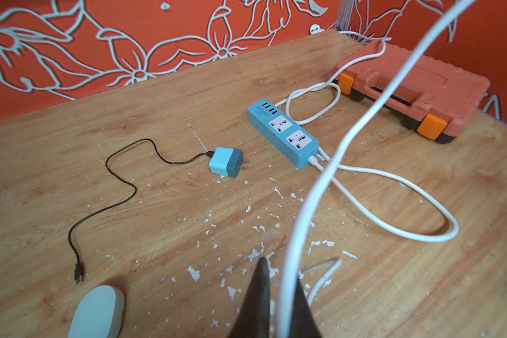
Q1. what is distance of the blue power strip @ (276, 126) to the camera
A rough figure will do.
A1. Roughly 38 centimeters from the viewpoint.

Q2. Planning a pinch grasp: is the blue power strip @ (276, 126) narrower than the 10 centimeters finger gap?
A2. Yep

